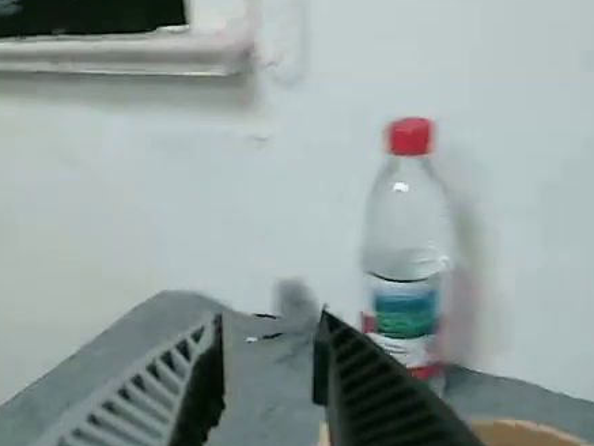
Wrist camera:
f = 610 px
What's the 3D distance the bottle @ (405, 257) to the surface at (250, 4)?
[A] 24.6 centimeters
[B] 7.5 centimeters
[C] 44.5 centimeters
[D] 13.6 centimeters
A
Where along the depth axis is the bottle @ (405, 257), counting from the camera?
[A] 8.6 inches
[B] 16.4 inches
B
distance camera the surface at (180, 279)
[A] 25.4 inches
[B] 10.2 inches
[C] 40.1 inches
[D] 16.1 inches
A
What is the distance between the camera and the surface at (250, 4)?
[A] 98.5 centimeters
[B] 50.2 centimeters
B
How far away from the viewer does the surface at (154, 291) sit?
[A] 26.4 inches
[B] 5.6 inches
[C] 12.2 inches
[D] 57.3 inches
A
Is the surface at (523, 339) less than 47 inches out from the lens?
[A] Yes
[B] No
A
